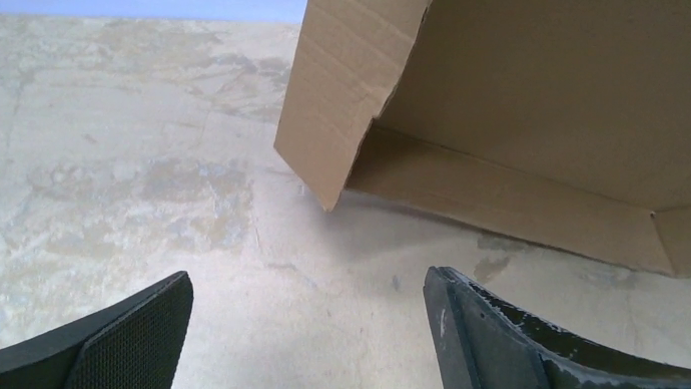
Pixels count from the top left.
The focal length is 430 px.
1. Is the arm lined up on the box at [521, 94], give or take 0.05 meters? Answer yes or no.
No
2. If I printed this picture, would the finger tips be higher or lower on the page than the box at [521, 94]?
Lower
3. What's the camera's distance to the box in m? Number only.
0.260
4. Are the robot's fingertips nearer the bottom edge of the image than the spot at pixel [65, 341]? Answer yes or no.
No
